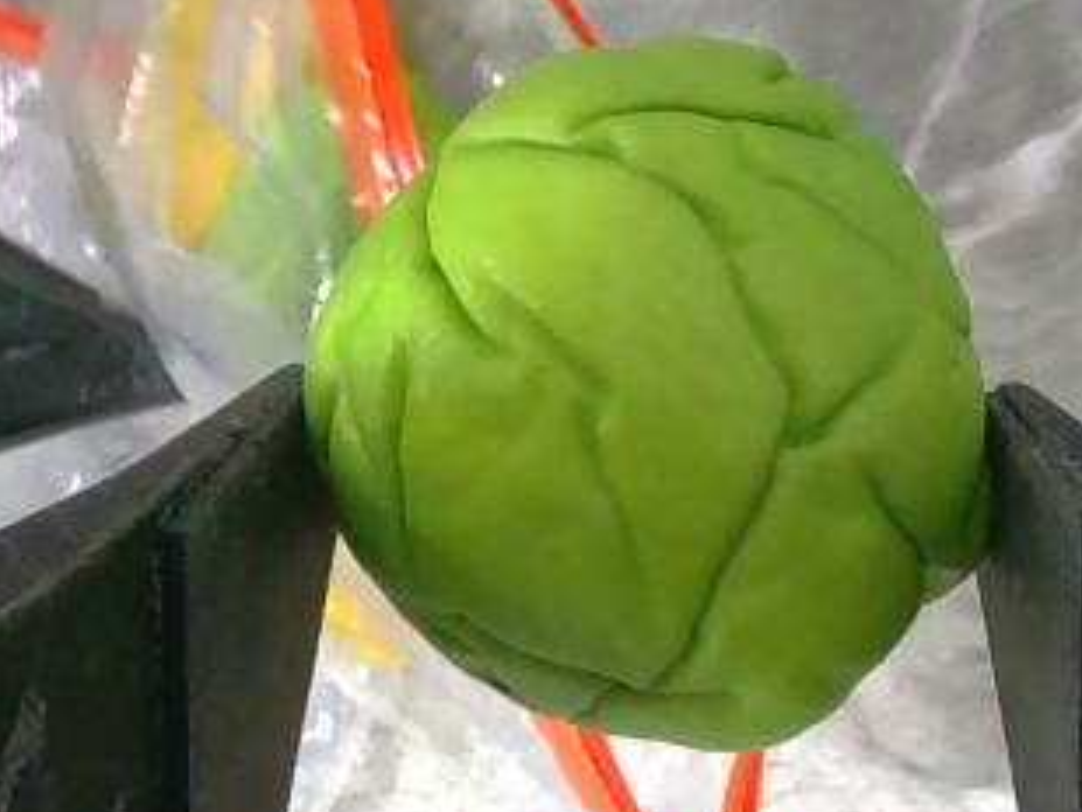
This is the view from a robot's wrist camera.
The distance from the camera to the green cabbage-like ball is 12.0 centimeters.
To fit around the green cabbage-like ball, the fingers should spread 6.4 centimeters.
